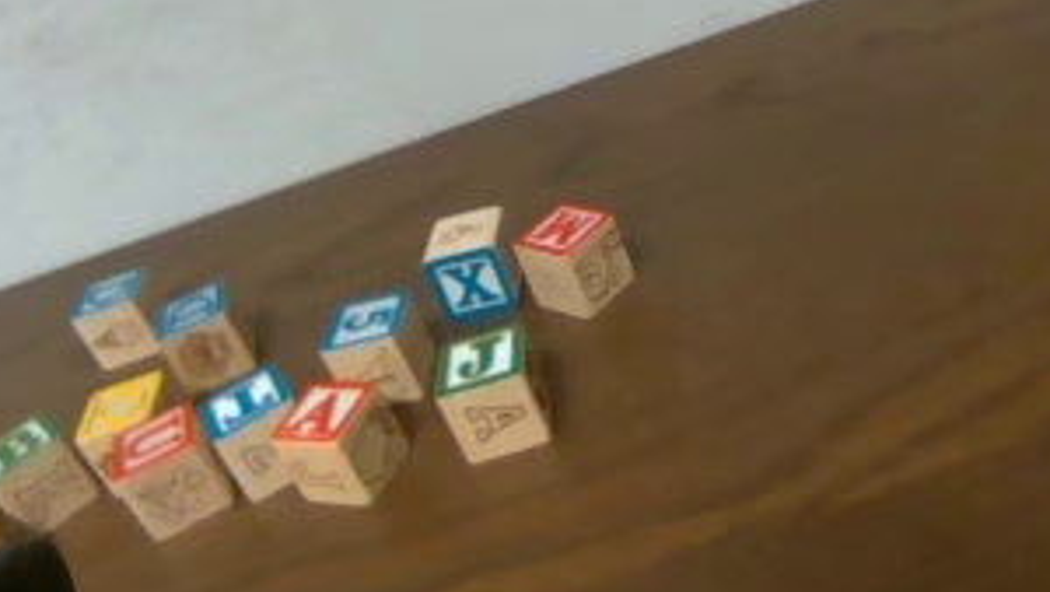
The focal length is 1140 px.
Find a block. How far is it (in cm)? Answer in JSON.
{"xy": [344, 450], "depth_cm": 37.0}
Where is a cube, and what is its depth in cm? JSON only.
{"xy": [33, 478], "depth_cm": 41.1}
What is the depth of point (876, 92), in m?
0.517
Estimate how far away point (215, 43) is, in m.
0.587
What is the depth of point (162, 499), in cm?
39.3
